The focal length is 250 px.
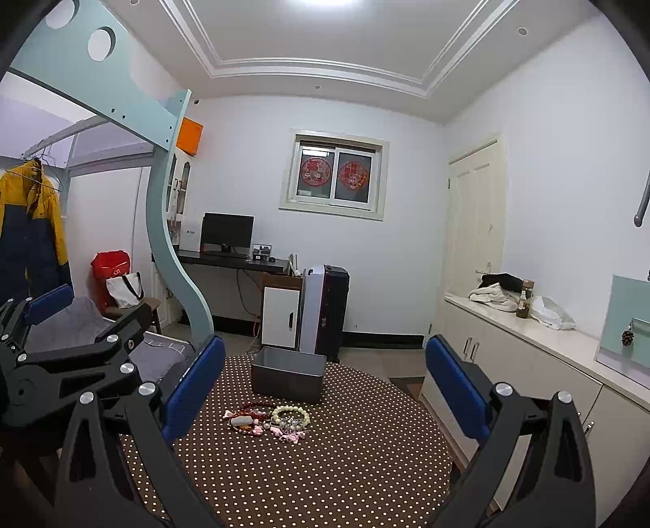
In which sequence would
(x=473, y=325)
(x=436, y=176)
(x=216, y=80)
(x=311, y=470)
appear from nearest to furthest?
(x=311, y=470) < (x=473, y=325) < (x=216, y=80) < (x=436, y=176)

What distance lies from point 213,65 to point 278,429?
9.109ft

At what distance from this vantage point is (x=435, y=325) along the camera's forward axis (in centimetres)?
237.5

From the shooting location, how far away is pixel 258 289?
239.4cm

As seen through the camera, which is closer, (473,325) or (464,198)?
(473,325)

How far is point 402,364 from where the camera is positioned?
208.7 centimetres

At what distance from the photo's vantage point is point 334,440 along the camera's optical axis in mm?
337

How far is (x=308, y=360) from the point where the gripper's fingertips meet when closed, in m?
0.432

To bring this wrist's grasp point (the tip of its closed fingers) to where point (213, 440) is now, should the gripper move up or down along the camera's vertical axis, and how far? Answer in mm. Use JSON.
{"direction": "down", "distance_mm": 232}

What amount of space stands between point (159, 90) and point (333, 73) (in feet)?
5.455

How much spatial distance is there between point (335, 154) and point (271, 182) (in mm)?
719

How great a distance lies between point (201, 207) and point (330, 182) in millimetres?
1324

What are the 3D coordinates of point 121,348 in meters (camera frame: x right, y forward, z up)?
(-0.101, 0.090, -0.041)

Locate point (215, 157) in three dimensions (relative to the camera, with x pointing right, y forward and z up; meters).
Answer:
(-1.116, 2.253, 1.108)

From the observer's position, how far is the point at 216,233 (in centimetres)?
221.3

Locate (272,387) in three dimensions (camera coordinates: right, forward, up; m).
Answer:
(-0.101, 0.443, -0.237)

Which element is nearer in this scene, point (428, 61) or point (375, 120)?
point (428, 61)

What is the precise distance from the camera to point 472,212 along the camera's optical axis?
6.210 ft

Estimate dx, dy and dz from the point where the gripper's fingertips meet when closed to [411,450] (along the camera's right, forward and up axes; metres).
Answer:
(0.141, 0.182, -0.265)

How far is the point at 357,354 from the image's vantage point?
2250mm

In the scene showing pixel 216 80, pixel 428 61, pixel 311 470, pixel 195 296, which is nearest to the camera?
pixel 311 470

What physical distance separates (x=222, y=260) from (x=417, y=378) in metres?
1.848

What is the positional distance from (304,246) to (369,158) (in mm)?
1146

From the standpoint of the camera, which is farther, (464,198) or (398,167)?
(398,167)

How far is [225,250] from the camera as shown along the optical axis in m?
2.270

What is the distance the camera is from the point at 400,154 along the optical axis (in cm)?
237.8

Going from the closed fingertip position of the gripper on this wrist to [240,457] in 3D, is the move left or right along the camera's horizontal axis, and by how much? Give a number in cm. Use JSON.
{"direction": "left", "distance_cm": 12.2}
